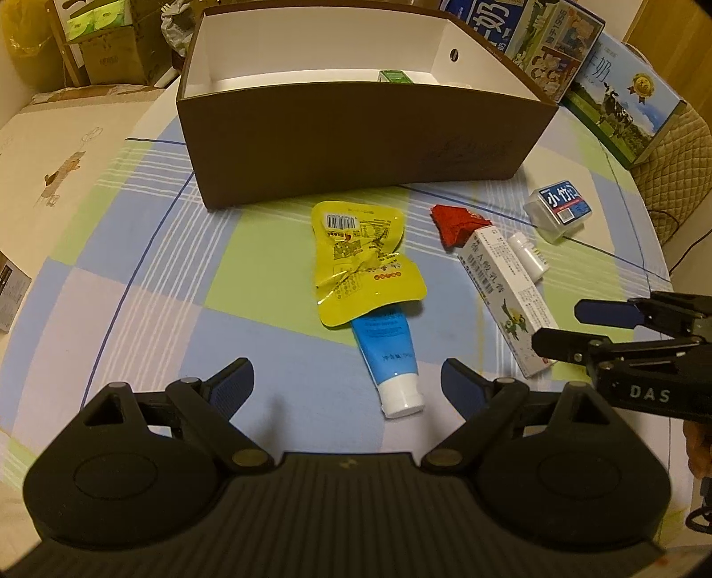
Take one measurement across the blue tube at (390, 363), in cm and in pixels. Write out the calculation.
Real span ~ 3.4 cm
Opposite edges: (368, 372), (415, 354)
Span in pixels = sqrt((415 - 368)**2 + (372 - 354)**2) = 50 px
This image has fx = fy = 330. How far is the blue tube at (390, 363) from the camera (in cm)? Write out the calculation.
Distance = focal length * real span / span in pixels = 330 * 3.4 / 50 = 22.4 cm
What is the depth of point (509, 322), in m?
0.247
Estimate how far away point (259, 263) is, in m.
0.262
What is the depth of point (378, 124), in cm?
24.1
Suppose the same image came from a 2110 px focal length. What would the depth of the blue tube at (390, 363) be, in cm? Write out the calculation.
Distance = focal length * real span / span in pixels = 2110 * 3.4 / 50 = 143.5 cm
